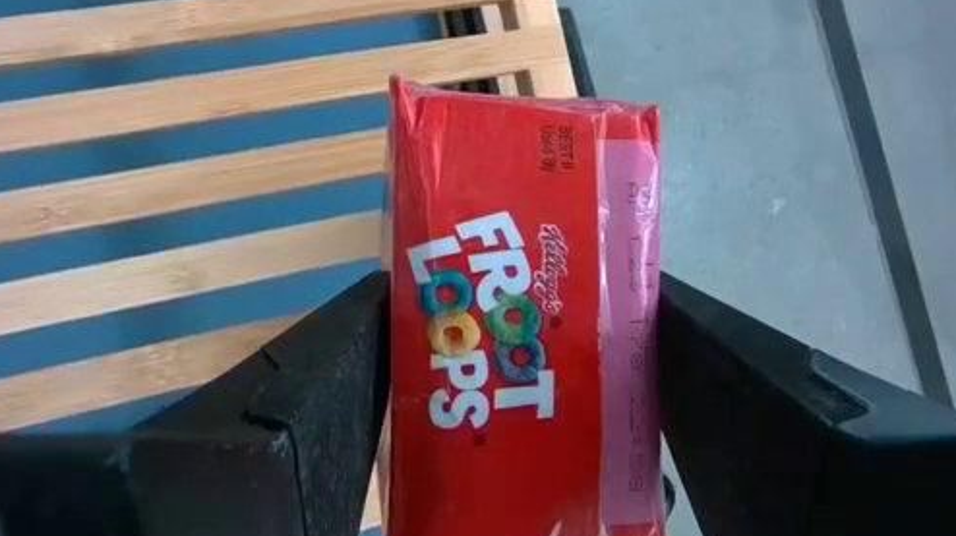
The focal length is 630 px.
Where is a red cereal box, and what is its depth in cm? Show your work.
Position in the image: (523, 415)
Endpoints: (393, 314), (653, 314)
Size in pixels = 653 − 393 = 260 px
Real size ≈ 3.8 cm
Distance from the camera = focal length × real size / size in pixels = 630 × 3.8 / 260 = 9.2 cm
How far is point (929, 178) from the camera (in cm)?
156.5
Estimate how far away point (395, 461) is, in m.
0.086
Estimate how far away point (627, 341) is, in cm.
9.1
